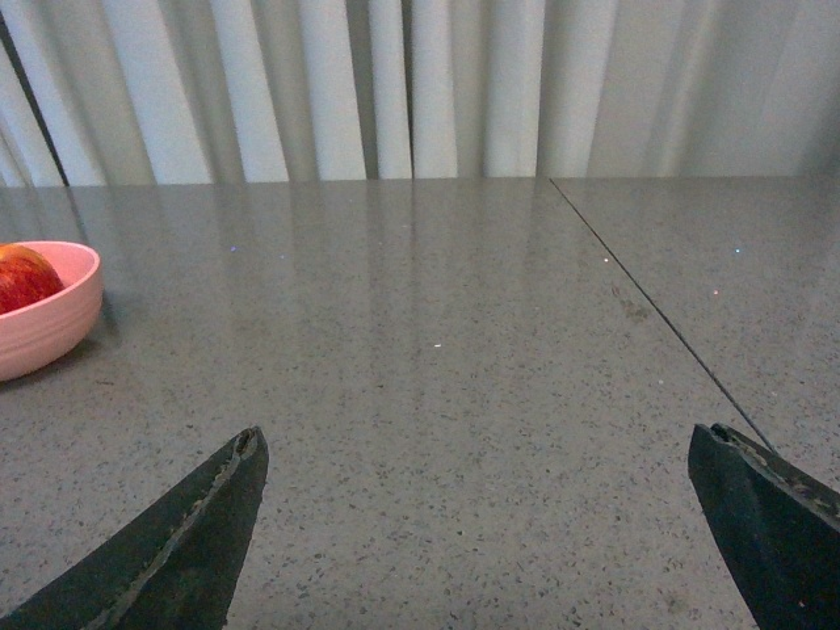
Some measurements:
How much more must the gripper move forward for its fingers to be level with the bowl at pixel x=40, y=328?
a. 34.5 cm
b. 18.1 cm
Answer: b
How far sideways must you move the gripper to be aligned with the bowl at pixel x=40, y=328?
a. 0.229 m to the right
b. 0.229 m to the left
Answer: b
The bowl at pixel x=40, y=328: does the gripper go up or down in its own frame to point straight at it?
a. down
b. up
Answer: a
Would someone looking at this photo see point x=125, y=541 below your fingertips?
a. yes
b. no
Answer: a
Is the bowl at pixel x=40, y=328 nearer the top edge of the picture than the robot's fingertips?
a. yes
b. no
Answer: a
